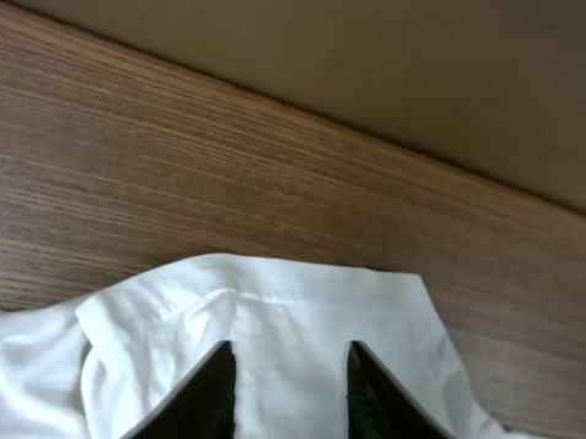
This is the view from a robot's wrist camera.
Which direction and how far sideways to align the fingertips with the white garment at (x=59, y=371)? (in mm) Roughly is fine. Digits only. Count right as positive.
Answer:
-91
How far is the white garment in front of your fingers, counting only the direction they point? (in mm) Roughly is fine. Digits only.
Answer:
40
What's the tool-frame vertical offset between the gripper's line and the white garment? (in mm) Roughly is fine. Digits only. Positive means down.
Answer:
48
